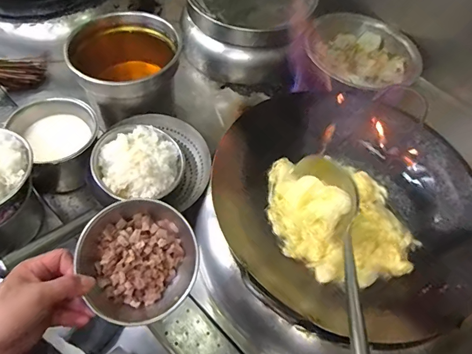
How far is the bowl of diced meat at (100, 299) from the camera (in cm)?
46.9
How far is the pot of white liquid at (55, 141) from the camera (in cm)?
82.6
